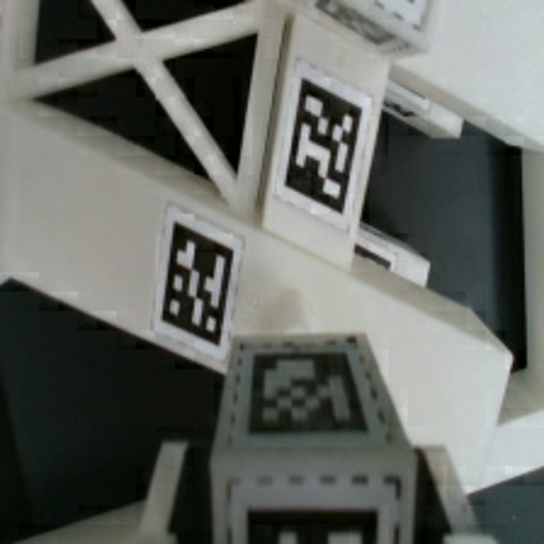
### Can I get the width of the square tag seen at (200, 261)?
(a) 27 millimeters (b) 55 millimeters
a

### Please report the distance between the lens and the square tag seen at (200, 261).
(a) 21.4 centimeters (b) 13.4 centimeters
b

